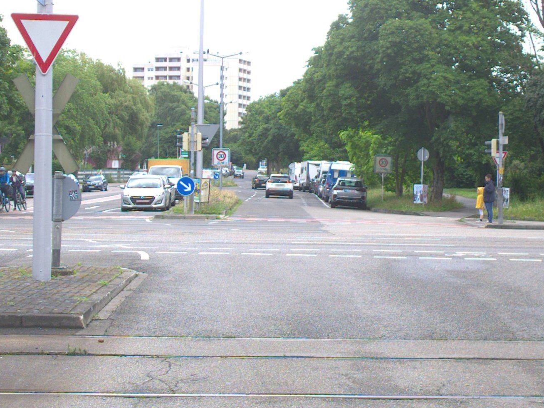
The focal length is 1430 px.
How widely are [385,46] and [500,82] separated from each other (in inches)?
226

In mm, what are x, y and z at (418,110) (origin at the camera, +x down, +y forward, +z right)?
(-4407, 67693, 6952)

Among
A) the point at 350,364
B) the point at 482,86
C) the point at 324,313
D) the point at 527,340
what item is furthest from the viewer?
the point at 482,86

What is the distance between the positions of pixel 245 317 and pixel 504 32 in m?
52.6

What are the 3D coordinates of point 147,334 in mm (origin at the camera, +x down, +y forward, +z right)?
(1222, 13435, -1179)

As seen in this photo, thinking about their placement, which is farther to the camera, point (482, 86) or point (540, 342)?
point (482, 86)

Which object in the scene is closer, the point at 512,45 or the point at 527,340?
the point at 527,340

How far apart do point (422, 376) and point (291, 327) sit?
3131 millimetres

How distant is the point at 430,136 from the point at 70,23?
52281mm

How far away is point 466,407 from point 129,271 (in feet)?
32.4

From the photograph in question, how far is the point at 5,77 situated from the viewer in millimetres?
51317

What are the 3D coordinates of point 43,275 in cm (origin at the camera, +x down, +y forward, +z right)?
(90, 1796, -288)

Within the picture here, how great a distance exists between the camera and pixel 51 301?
14.9 metres

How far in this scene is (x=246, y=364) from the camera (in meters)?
11.4

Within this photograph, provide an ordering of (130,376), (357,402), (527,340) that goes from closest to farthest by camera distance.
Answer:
1. (357,402)
2. (130,376)
3. (527,340)

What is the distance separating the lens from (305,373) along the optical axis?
10978mm

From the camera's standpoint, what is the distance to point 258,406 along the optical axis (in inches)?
369

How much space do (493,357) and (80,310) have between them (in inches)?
167

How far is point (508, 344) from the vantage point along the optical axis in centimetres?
1336

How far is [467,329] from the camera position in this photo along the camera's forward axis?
1407 centimetres

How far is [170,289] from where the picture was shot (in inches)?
676

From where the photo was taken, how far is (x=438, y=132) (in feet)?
226
